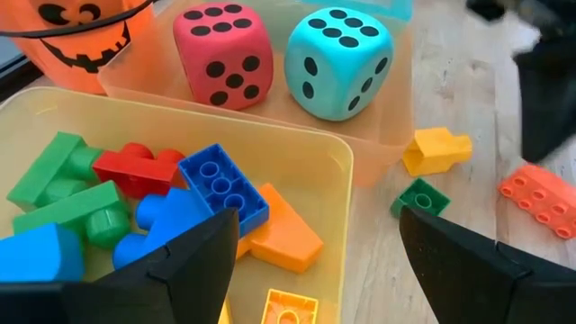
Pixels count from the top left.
How much distance separates the camera from pixel (522, 210)?
A. 257 millimetres
B. 397 millimetres
A. 257 millimetres
Depth estimate for pixel (151, 130), please.
A. 511 millimetres
B. 107 millimetres
C. 234 millimetres
C. 234 millimetres
depth check: pixel (470, 266) vs pixel (552, 211), which is farther
A. pixel (470, 266)
B. pixel (552, 211)
B. pixel (552, 211)
Distance from pixel (552, 211) to pixel (522, 210)?
23 millimetres
Roughly how much farther back than pixel (279, 301) is pixel (99, 159)?
A. 9 millimetres
B. 44 millimetres
C. 16 millimetres
D. 26 millimetres
B. 44 millimetres
Give me the range from the camera to pixel (325, 305).
A. 168 millimetres
B. 83 millimetres
C. 41 millimetres
D. 338 millimetres
A. 168 millimetres
Any idea how far pixel (279, 301) is from pixel (470, 266)?
A. 135 millimetres
B. 204 millimetres
A. 135 millimetres
